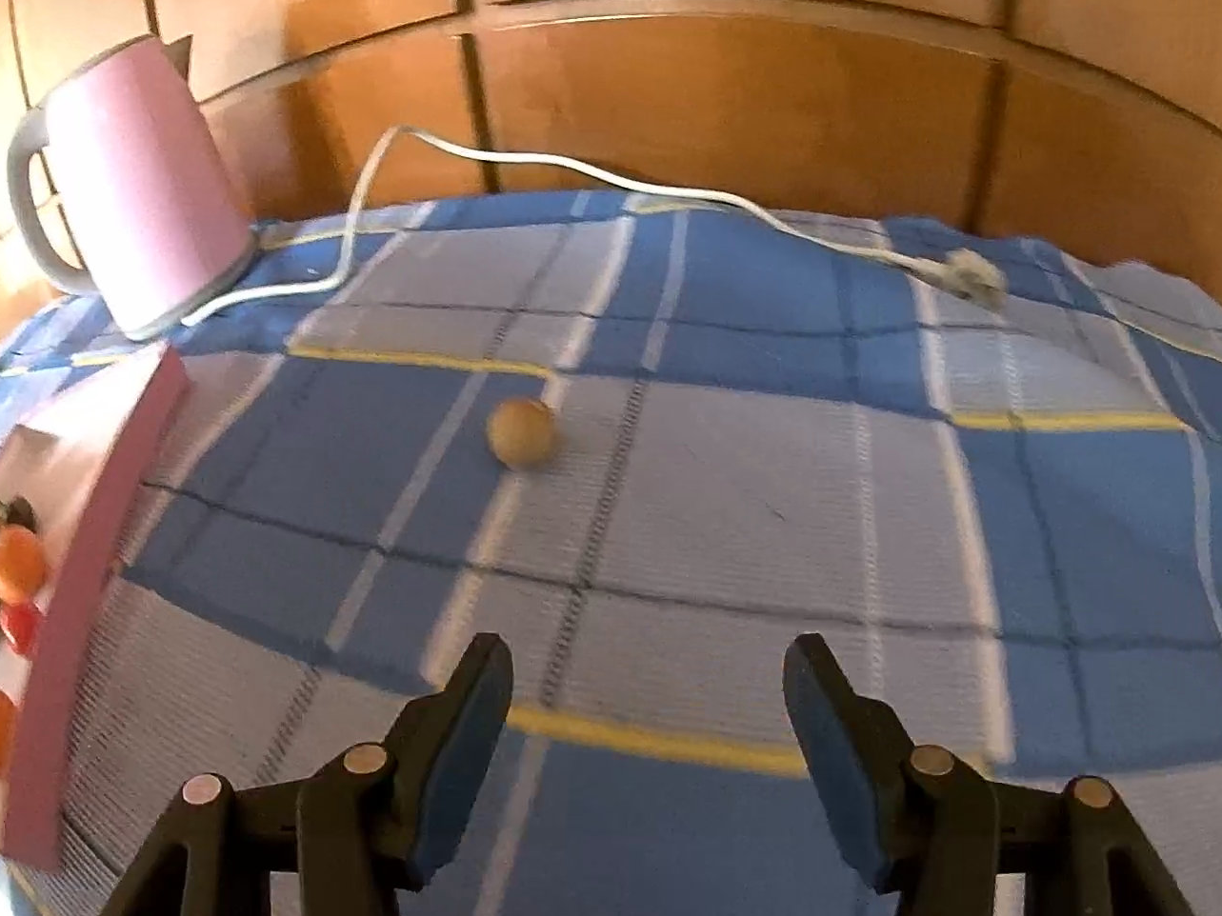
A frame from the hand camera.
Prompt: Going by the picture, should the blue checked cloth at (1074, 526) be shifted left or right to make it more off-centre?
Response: Right

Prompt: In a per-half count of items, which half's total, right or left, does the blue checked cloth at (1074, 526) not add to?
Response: Left

